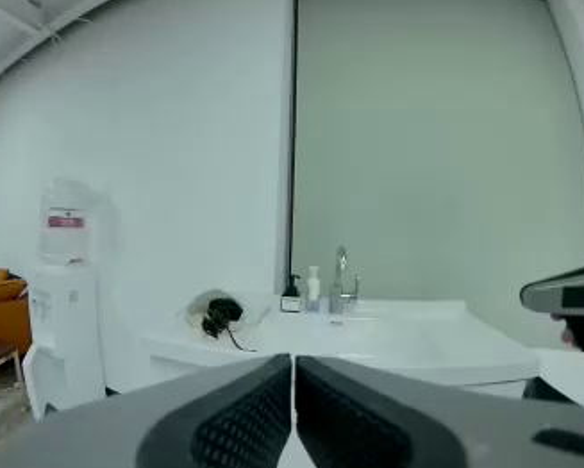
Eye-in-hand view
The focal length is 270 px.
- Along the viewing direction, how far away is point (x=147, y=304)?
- 130 cm.
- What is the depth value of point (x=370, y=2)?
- 120 cm.
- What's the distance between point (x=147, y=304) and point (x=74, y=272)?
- 47 cm.
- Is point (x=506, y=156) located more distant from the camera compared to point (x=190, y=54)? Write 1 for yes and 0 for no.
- 0
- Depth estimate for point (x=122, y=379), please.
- 136 cm.
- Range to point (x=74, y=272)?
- 124 cm.
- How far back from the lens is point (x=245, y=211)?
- 117 cm.
